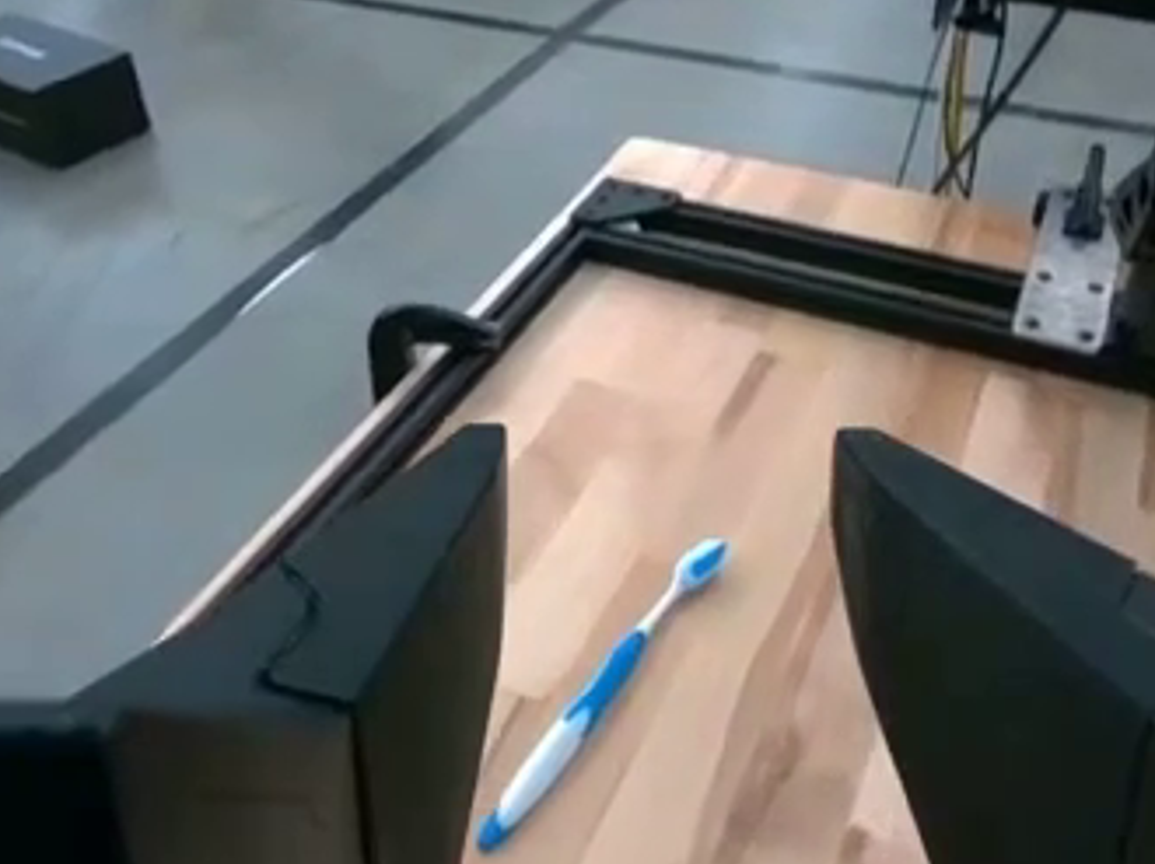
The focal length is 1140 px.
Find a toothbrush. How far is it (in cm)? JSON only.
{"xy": [551, 753], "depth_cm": 46.4}
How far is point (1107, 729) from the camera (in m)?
0.06
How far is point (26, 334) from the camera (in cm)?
216.4
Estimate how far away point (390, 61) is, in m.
3.15
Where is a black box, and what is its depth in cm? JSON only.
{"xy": [40, 89], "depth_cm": 260.6}
